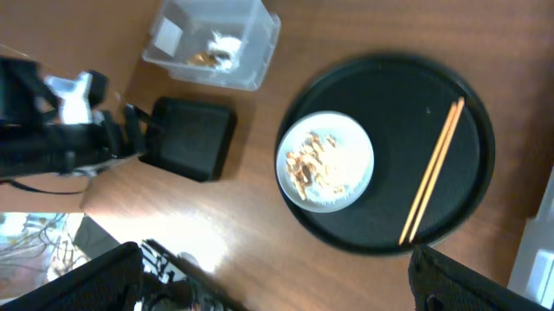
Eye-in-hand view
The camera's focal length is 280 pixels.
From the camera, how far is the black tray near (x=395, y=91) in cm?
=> 50.7
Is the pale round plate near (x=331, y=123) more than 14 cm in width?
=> Yes.
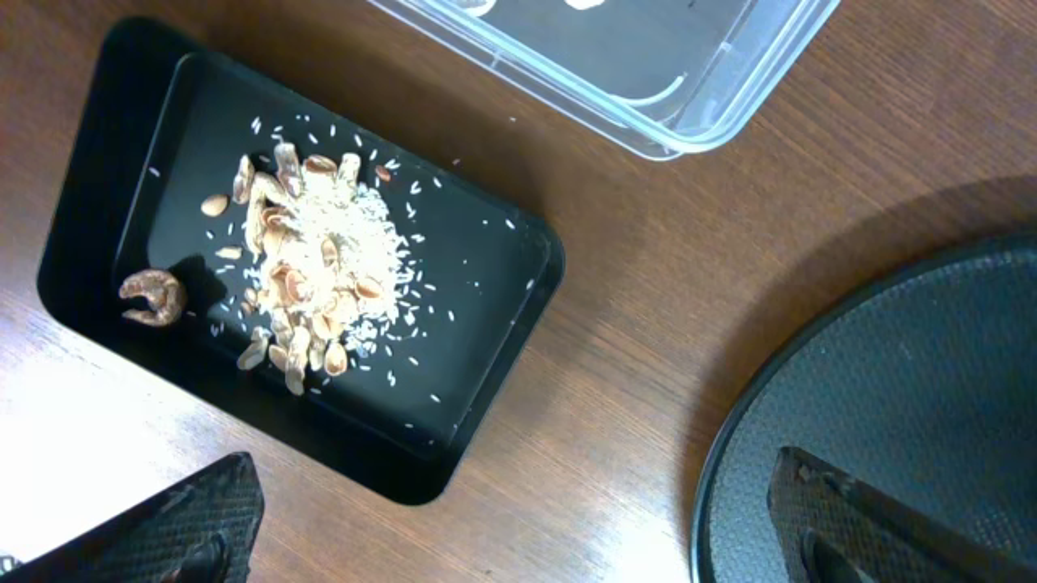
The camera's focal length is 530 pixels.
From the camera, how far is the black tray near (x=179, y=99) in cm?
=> 30.8
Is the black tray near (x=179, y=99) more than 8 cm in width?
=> Yes.
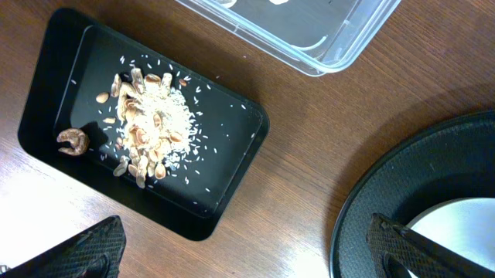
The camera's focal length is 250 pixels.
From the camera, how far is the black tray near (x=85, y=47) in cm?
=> 30.8
